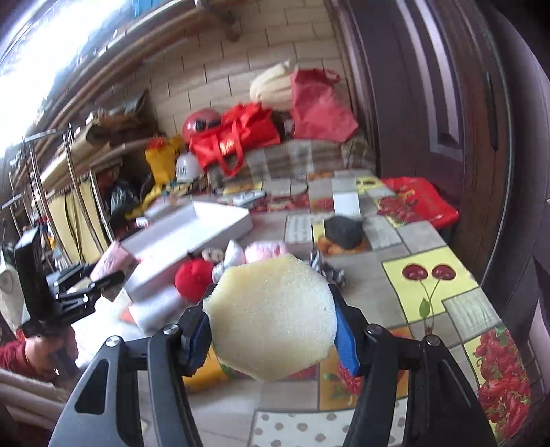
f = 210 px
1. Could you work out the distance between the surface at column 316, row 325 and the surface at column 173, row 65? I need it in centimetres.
153.0 cm
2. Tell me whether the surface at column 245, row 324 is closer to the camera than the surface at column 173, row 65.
yes
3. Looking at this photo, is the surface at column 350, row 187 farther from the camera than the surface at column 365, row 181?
no
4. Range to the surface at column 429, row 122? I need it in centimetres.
52.6 cm
